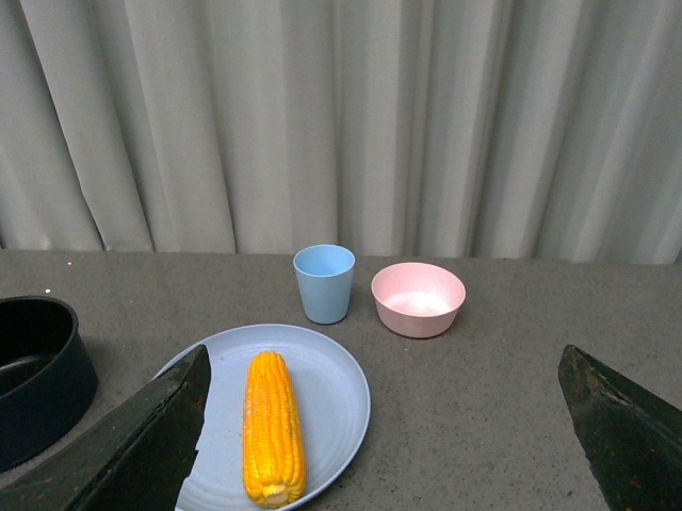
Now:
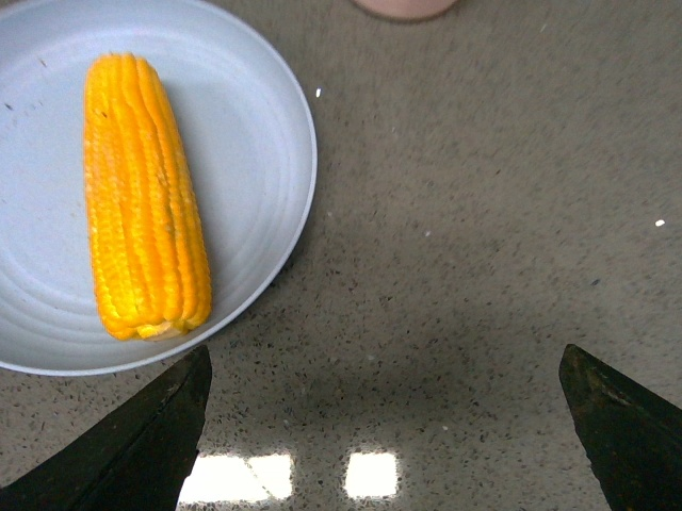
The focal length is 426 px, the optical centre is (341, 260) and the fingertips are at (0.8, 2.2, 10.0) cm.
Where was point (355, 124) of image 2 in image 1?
[392, 392]
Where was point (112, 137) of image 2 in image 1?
[265, 386]
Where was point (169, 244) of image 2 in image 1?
[289, 439]
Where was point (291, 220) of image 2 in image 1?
[353, 441]
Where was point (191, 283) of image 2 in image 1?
[298, 462]
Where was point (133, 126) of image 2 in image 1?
[275, 382]
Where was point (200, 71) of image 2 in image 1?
[304, 364]
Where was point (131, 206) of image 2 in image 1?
[272, 418]
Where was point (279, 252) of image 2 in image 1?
[346, 457]
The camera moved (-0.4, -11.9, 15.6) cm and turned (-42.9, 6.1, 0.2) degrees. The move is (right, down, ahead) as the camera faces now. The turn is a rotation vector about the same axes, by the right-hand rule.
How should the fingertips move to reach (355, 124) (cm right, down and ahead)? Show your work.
Same point in image 1: (392, 392)
Lens distortion: small
Corrected for the turn = (392, 392) rotated by (42.9, -6.1, -0.2) degrees = (346, 55)
Shift in y = 55 - 124 = -69 px
Pixels from centre = 55 - 260 = -205 px
Depth = (focal length · move down - pixels from centre · move ahead) / shift = (426 · (-11.9) - (-205) · 15.6) / (-69) = (-5069.4 - (-3198)) / (-69) = -1871.4 / (-69) = 27.1 cm
Right of the camera = (x - centre x) · depth / focal length = (355 - 341) · 27.1 / 426 = 0.9 cm
Down from the camera = (y - centre y) · depth / focal length = (124 - 260) · 27.1 / 426 = -8.7 cm
From the fingertips = (right, down, depth) - fingertips = (0.9, -8.7, 27.1) - (0.8, 2.2, 10.0) = (0.1, -10.9, 17.1) cm
Between the fingers? no
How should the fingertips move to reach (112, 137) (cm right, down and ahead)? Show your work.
Same point in image 1: (265, 386)
Lens distortion: small
Corrected for the turn = (265, 386) rotated by (42.9, -6.1, -0.2) degrees = (208, 47)
Shift in x = 208 - 112 = 96 px
Pixels from centre = 208 - 341 = -133 px
Depth = (focal length · move right - pixels from centre · move ahead) / shift = (426 · (-0.4) - (-133) · 15.6) / 96 = (-170.4 - (-2074.8)) / 96 = 1904.4 / 96 = 19.8 cm
Right of the camera ≈ -10.8 cm
Down from the camera ≈ -5.8 cm
From the fingertips = (right, down, depth) - fingertips = (-10.8, -5.8, 19.8) - (0.8, 2.2, 10.0) = (-11.6, -8.0, 9.8) cm
Between the fingers? no
